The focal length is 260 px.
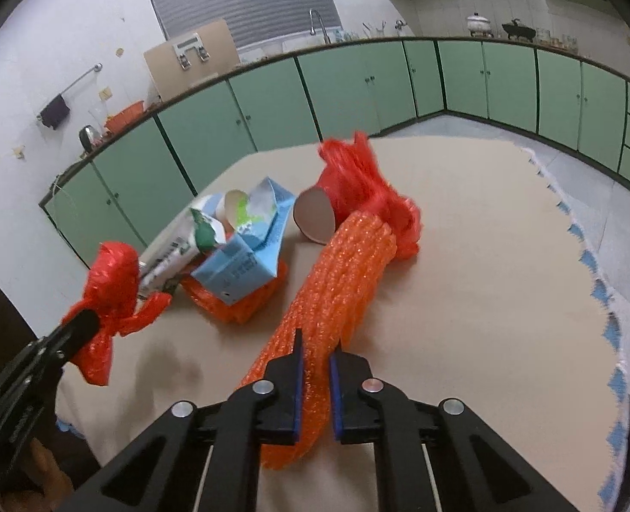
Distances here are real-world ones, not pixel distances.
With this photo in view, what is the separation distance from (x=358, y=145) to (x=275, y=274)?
0.099 metres

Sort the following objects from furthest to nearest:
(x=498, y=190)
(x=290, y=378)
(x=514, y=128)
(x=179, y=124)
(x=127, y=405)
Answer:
(x=514, y=128) > (x=179, y=124) > (x=498, y=190) > (x=127, y=405) > (x=290, y=378)

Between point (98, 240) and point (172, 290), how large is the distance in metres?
1.512

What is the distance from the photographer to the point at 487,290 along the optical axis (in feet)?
0.506

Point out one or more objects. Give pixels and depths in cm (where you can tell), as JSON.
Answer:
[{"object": "smaller orange net", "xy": [234, 306]}, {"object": "long orange foam-net sleeve", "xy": [337, 276]}, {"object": "brown-mouthed paper cup", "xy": [313, 218], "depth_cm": 23.1}]

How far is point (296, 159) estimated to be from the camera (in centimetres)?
42.8

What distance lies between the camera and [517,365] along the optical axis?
0.110m

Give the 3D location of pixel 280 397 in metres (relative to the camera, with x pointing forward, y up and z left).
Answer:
(0.072, -0.043, 0.011)

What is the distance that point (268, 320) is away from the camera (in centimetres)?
19.1

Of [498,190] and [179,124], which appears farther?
[179,124]

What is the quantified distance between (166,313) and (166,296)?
0.424 feet

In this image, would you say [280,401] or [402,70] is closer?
[280,401]

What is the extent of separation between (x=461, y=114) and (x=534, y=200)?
235.0cm

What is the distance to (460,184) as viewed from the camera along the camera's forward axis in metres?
0.252

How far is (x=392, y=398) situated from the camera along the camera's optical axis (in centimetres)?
6.9

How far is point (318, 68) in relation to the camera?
1359mm

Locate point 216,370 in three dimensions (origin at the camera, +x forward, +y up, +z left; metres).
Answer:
(0.170, -0.083, 0.072)

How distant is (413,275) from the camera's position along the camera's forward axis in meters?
0.185
